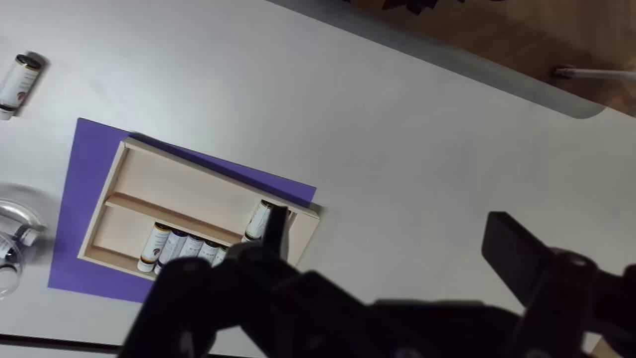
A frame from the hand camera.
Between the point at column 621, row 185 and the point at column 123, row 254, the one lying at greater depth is the point at column 621, row 185.
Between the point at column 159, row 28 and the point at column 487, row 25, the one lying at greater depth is the point at column 487, row 25.
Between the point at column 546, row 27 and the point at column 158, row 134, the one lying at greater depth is the point at column 546, row 27.
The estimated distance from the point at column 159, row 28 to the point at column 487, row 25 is 123 centimetres.
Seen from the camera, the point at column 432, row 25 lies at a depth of 126 centimetres.
